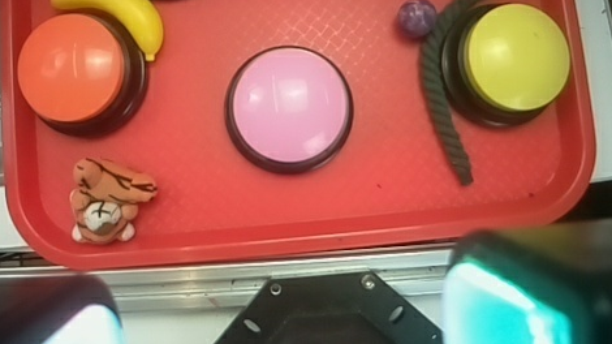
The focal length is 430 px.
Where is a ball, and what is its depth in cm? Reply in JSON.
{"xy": [417, 20], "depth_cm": 28.9}
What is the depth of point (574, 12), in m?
0.294
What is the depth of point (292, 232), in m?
0.290
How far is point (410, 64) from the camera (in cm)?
30.5
